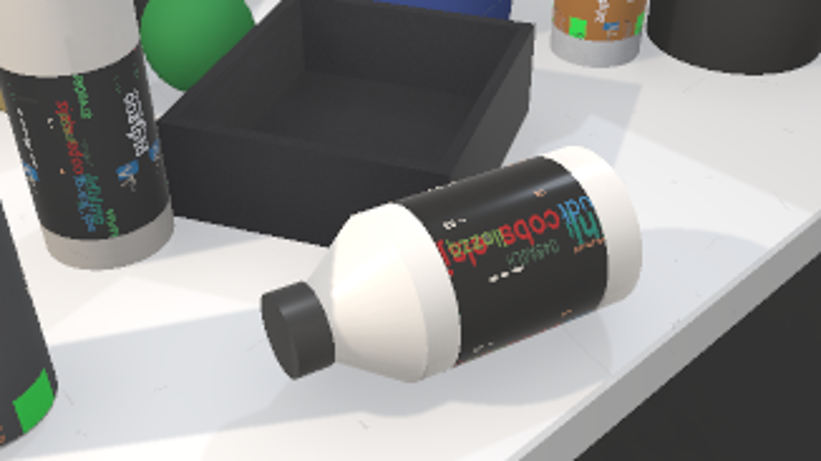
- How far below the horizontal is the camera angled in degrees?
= 36
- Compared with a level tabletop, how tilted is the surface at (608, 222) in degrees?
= 49
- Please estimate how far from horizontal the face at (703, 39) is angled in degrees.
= 90
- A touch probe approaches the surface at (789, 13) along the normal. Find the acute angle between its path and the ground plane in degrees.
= 0
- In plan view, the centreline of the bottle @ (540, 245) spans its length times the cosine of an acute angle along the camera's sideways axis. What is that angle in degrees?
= 29
